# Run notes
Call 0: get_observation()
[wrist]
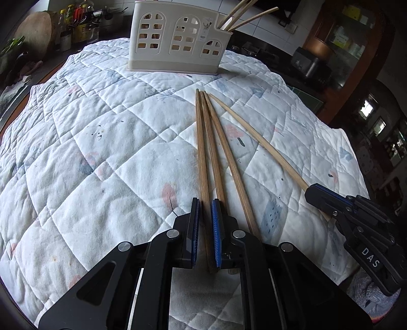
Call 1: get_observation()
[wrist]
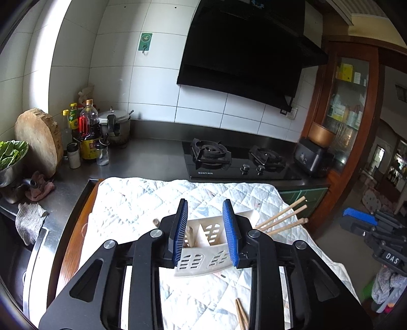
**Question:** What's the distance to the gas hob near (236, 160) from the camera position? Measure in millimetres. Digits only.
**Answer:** 968

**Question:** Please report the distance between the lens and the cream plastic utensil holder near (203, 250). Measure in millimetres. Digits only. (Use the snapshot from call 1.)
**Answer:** 229

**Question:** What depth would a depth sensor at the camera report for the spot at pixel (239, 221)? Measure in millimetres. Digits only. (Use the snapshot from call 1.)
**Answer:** 94

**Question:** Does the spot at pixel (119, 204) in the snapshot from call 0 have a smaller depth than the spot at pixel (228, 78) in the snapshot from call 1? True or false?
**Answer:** true

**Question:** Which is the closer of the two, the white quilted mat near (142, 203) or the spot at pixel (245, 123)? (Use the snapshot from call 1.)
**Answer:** white quilted mat near (142, 203)

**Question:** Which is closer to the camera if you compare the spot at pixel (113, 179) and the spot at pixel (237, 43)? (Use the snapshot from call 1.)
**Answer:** spot at pixel (113, 179)

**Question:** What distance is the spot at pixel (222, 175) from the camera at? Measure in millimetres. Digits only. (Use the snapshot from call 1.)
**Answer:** 765

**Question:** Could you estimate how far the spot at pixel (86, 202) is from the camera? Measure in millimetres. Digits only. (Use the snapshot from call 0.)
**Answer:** 97

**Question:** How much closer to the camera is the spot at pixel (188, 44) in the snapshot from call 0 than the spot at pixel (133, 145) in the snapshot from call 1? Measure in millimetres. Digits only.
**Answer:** 635

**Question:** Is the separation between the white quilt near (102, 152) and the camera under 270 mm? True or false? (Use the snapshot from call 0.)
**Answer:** true

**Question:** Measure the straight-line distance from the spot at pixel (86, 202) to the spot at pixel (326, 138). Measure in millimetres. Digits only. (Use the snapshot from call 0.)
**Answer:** 442

